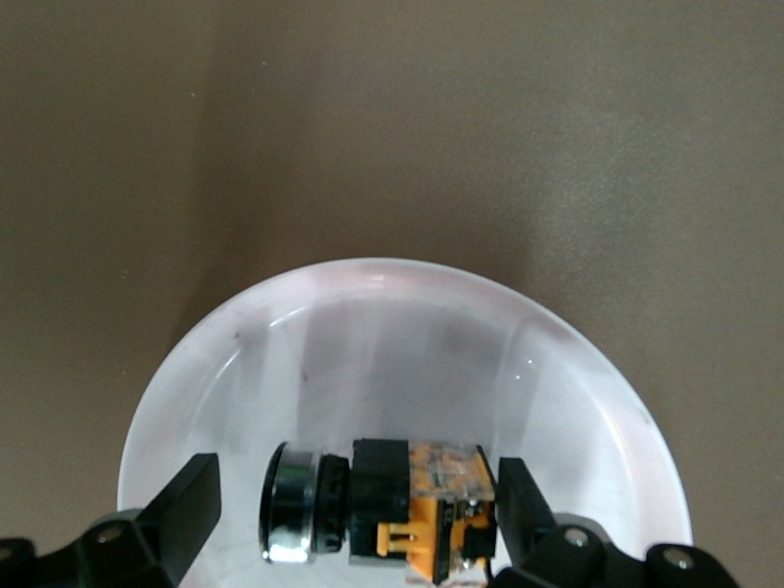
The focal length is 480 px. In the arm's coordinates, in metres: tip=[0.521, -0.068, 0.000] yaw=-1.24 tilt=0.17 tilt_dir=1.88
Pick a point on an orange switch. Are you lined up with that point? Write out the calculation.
Orange switch: at (393, 507)
Spot straight below the gripper: (363, 468)
Gap right in the picture ≈ 0.015 m
Gap up in the picture ≈ 0.004 m
Picture right, in the arm's axes = (cos(yaw), sin(yaw)) = (cos(-1.24), sin(-1.24)) = (0.325, -0.946)
Picture up, in the arm's axes = (-sin(yaw), cos(yaw)) = (0.946, 0.325)
Move = gap right · picture right + gap up · picture up = 0.015 · (0.325, -0.946) + 0.004 · (0.946, 0.325) = (0.009, -0.013) m
New position = tip + move = (0.521, -0.068) + (0.009, -0.013) = (0.530, -0.081) m
Length of the move = √(0.009² + (-0.013)²) = 0.016 m
Lined up (within 0.02 m)? 0.016 < 0.02, so yes
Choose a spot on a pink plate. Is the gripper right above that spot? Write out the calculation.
Pink plate: at (406, 319)
Spot straight below the gripper: (363, 468)
Gap right in the picture ≈ 0.015 m
Gap up in the picture ≈ 0.052 m
Picture right, in the arm's axes = (cos(yaw), sin(yaw)) = (cos(-1.24), sin(-1.24)) = (0.325, -0.946)
Picture up, in the arm's axes = (-sin(yaw), cos(yaw)) = (0.946, 0.325)
Move = gap right · picture right + gap up · picture up = 0.015 · (0.325, -0.946) + 0.052 · (0.946, 0.325) = (0.054, 0.003) m
New position = tip + move = (0.521, -0.068) + (0.054, 0.003) = (0.575, -0.065) m
Length of the move = √(0.054² + 0.003²) = 0.054 m
Lined up (within 0.02 m)? 0.054 ≥ 0.02, so no
